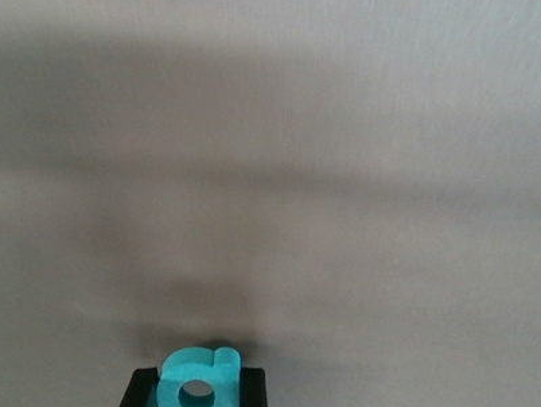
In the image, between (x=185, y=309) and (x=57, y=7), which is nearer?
(x=57, y=7)

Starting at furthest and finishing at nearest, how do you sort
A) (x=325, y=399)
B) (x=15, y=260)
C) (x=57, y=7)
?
(x=325, y=399) > (x=15, y=260) > (x=57, y=7)

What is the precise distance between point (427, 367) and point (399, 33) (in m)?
0.102

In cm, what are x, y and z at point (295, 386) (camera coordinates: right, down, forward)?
(0.8, 5.8, 16.7)

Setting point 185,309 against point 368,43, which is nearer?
point 368,43

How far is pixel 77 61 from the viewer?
0.128 metres

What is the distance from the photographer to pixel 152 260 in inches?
5.84

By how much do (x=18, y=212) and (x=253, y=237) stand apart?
6.6cm

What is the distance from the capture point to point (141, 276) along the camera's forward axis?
150mm

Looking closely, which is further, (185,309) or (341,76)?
(185,309)

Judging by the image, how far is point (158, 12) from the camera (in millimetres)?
126

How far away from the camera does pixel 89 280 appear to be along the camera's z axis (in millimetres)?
149

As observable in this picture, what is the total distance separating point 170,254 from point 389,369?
79 millimetres

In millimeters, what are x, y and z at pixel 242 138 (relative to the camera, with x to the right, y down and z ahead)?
(-7, -17, 138)

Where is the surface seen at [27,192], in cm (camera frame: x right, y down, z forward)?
(-6.7, -0.3, 13.9)

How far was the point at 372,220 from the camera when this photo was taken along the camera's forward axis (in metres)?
0.149

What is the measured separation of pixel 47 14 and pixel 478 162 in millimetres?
118

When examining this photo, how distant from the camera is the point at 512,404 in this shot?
175mm

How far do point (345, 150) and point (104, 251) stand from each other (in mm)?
73

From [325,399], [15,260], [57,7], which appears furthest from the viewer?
[325,399]

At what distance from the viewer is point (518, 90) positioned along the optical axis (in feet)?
0.456

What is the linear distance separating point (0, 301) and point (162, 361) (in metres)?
0.052

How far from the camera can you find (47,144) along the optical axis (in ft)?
0.441
